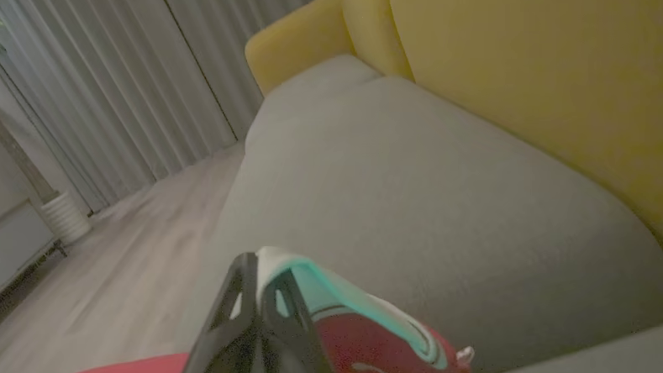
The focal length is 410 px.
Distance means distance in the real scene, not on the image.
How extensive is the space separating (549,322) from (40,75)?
4105 mm

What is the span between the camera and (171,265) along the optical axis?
5.556 ft

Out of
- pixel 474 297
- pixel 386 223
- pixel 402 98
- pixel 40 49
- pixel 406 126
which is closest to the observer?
pixel 474 297

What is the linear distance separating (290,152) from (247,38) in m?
2.719

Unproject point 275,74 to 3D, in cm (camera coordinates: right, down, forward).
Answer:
(-36.1, -70.5, 267.9)

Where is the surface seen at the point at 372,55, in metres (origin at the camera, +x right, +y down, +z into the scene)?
(0.157, -0.528, 1.811)

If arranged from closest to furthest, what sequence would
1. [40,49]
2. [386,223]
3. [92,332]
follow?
1. [386,223]
2. [92,332]
3. [40,49]

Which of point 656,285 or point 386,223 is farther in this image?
point 386,223

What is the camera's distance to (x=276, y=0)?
336.3cm

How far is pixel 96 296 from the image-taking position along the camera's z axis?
1.752 metres

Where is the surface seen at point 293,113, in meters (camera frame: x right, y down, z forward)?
(-0.140, -0.260, 1.525)

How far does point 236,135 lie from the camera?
366.7 cm

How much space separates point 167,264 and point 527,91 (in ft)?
5.043

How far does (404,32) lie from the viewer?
128.0 centimetres

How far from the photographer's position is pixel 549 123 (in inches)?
24.38

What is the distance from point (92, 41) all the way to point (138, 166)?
1.112 m

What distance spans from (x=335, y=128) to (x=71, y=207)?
289.0cm

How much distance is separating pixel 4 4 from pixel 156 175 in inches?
72.58

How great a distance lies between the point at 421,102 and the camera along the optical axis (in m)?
0.960

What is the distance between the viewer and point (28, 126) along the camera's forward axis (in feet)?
10.947

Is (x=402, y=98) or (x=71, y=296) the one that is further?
(x=71, y=296)

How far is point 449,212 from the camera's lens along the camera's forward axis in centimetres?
50.8

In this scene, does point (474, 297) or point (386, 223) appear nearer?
point (474, 297)
